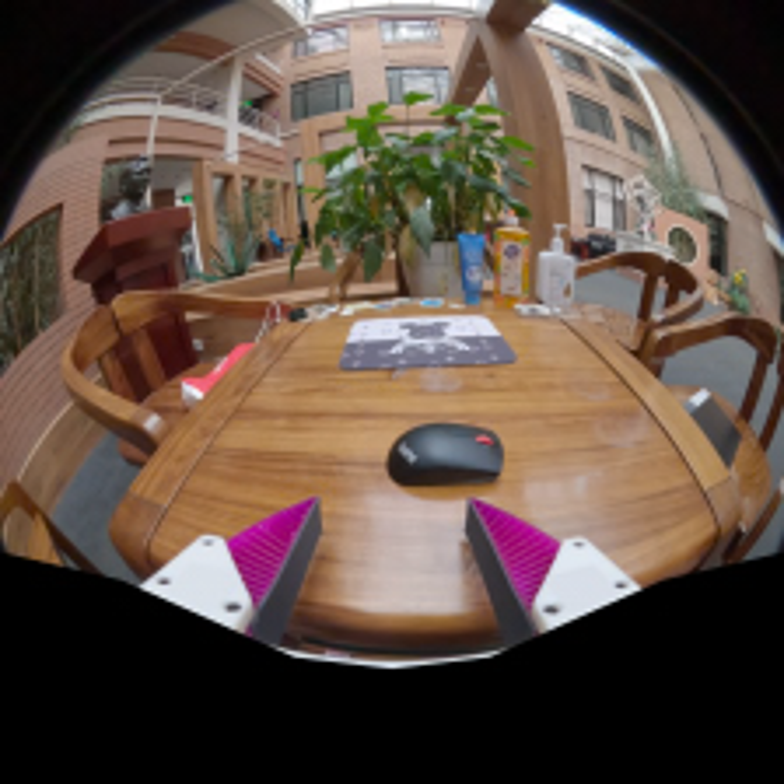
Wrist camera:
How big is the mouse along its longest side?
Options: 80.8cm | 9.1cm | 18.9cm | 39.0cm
9.1cm
